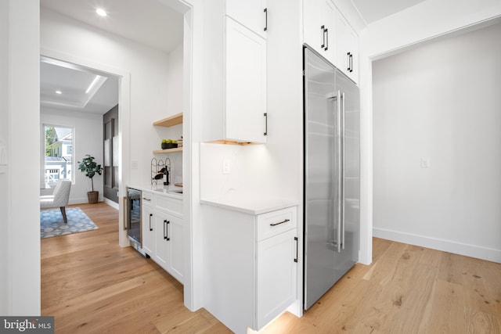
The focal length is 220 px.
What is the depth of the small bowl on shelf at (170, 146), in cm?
301.2
